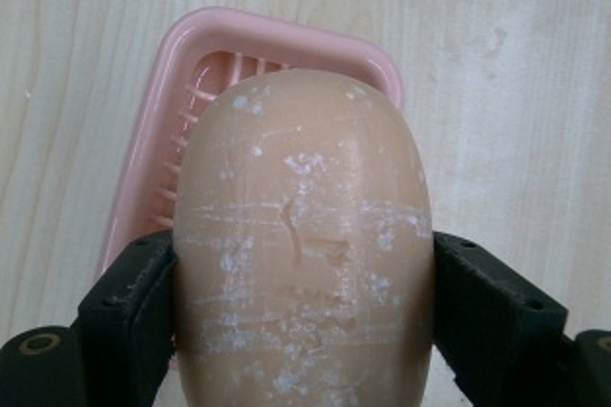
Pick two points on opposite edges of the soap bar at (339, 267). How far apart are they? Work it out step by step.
Real size ≈ 5.1 cm
Edge pixels: (178, 267), (432, 267)
Size in the image = 432 - 178 = 254 px
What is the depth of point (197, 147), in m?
0.086
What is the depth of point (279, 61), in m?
0.149
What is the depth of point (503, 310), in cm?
7.0
